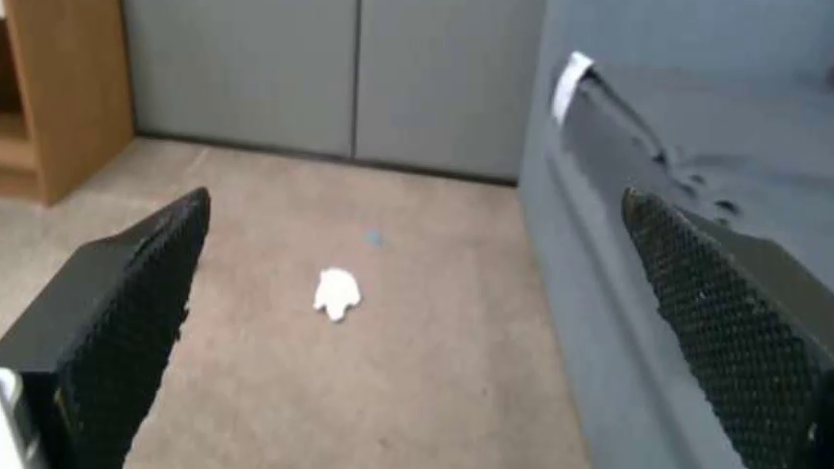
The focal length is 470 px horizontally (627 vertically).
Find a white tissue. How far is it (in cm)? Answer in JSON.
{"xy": [337, 294], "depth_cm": 76.9}
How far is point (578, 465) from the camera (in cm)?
56.0
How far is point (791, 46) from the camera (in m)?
0.769
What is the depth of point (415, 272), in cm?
83.2
